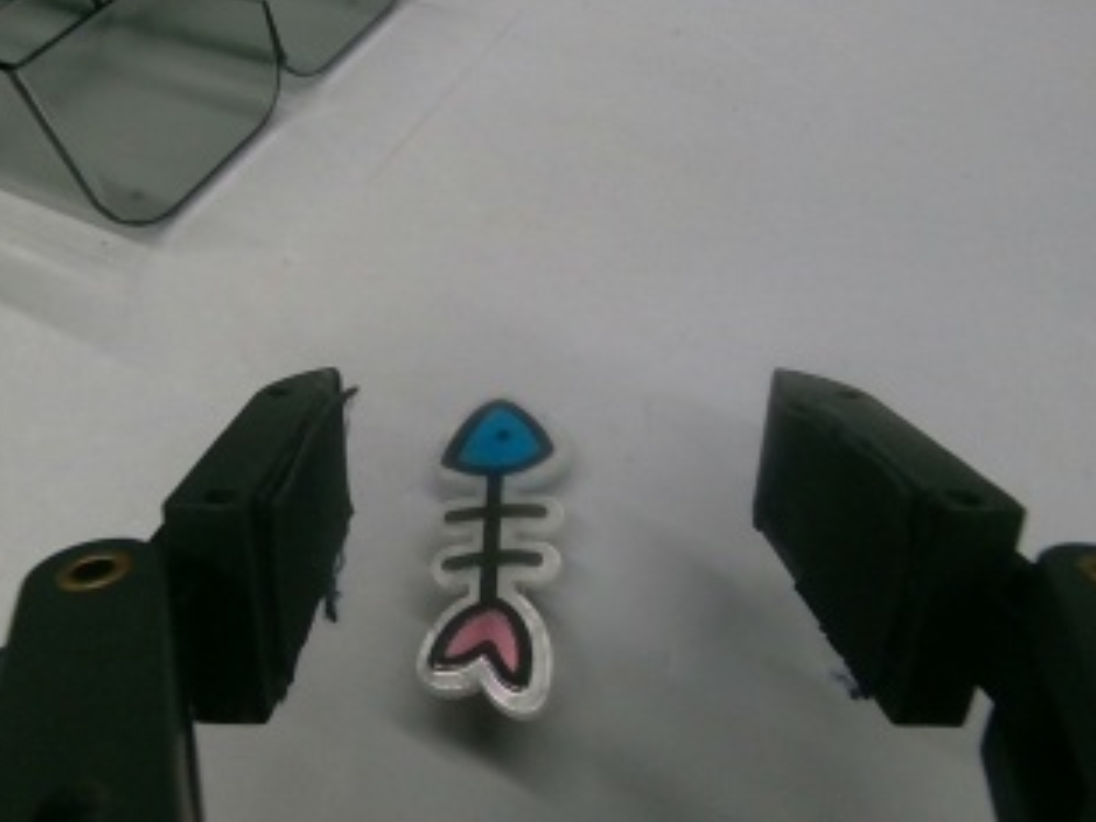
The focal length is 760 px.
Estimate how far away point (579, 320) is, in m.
0.144
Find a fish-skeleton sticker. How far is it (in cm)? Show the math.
Location: (484, 648)
Edges: (441, 550), (560, 565)
Span in the image = √((560 - 441)² + (565 - 550)²) = 120 px
Real span ≈ 1.7 cm
Distance = focal length × real span / span in the image = 760 × 1.7 / 120 = 10.8 cm
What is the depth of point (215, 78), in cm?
16.4
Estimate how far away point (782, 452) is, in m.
0.087
